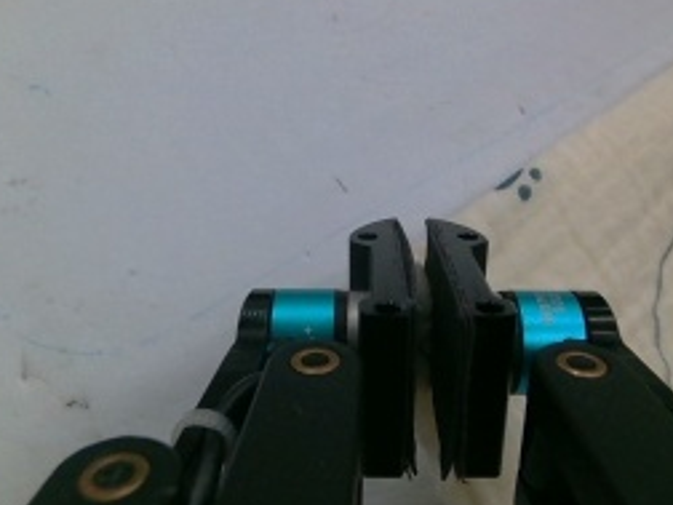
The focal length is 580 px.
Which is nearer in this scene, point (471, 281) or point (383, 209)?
point (471, 281)

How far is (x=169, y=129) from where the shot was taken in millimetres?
172

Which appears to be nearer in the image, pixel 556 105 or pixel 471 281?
pixel 471 281

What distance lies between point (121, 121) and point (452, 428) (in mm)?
135

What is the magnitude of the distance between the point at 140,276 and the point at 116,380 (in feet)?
0.088

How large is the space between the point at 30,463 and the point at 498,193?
12.5cm

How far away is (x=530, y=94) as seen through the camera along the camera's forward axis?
0.186m

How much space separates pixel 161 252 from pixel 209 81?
0.062m

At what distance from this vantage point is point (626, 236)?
0.144 m

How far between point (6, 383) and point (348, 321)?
0.303 feet

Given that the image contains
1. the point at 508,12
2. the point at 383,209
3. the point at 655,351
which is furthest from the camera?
the point at 508,12

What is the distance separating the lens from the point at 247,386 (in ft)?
0.248

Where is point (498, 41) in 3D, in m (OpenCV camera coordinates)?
(0.056, -0.073, 0.198)

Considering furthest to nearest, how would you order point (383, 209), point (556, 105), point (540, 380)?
1. point (556, 105)
2. point (383, 209)
3. point (540, 380)

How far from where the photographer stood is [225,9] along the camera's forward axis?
0.200m

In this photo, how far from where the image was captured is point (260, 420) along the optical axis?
61 millimetres

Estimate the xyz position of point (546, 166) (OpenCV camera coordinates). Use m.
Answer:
(0.055, -0.022, 0.150)

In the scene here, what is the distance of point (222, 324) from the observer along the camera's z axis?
14.2cm

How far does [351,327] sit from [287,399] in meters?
0.020

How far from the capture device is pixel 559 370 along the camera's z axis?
6.9cm

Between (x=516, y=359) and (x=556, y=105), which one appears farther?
(x=556, y=105)

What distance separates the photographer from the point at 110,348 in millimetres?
137

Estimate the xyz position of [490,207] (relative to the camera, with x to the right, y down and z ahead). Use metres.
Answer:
(0.039, -0.012, 0.146)
